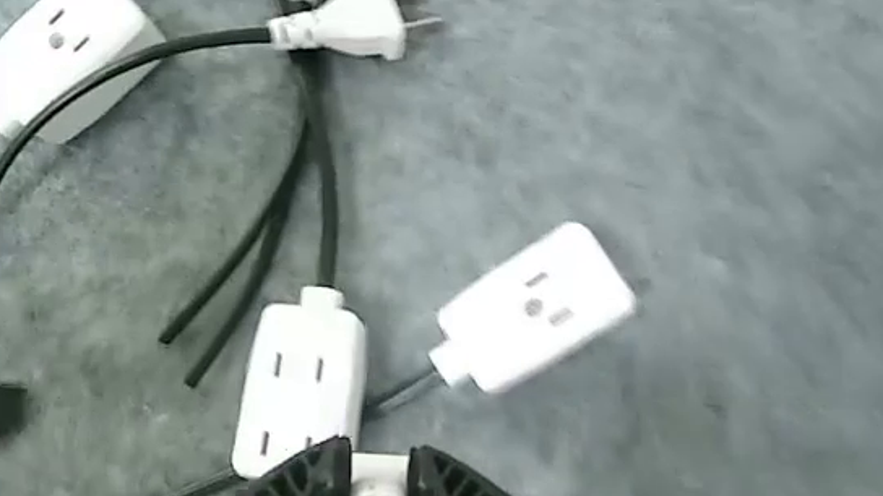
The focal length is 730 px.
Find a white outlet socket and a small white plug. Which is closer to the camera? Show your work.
White outlet socket: pixel (301, 384), depth ≈ 20.3 cm
Small white plug: pixel (369, 485), depth ≈ 12.7 cm
Depths: 12.7 < 20.3
Closer: small white plug
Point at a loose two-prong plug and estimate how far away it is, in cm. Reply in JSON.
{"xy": [362, 23], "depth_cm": 23.2}
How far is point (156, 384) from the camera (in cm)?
22.9
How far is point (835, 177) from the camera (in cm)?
23.1
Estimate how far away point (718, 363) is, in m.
0.223
